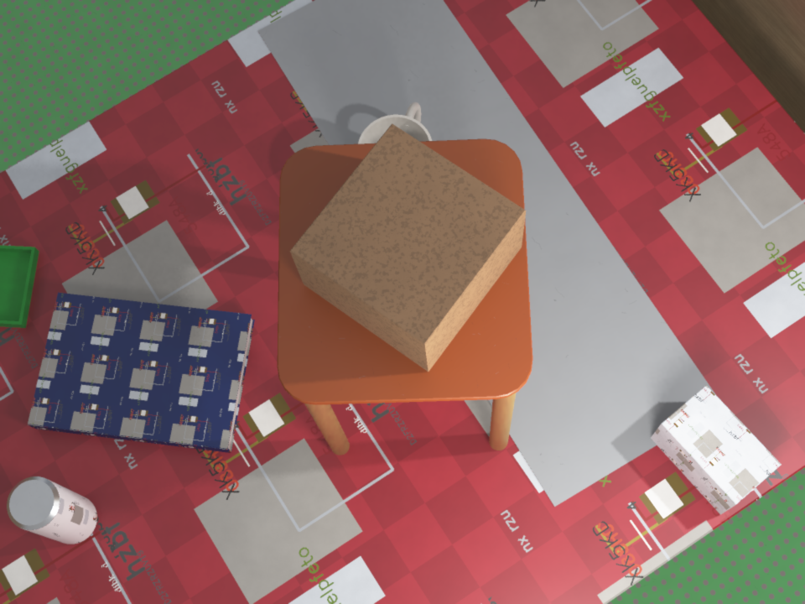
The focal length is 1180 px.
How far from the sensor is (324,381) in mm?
1005

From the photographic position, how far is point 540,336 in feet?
4.371

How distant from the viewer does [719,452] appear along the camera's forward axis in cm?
120.4

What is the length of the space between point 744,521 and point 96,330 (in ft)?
4.284

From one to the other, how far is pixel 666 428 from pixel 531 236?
11.17 inches

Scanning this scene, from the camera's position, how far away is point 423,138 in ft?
4.350

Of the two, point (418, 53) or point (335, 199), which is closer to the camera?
point (335, 199)

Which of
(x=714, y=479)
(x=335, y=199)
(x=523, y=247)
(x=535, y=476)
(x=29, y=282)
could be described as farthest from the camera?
(x=29, y=282)

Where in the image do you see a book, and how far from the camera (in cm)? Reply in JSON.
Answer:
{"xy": [142, 372], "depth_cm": 132.3}

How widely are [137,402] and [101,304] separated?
125 mm

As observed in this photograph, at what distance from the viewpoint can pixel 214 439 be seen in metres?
1.296

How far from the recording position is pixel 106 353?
1.332m

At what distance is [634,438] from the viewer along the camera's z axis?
4.239ft

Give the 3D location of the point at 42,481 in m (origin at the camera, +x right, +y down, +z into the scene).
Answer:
(-0.358, 0.179, 1.177)

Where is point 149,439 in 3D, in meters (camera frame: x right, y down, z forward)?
(-0.278, 0.151, 1.300)

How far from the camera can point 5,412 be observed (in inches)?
52.75

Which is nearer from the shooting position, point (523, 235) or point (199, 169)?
point (523, 235)

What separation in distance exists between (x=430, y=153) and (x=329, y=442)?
394 millimetres
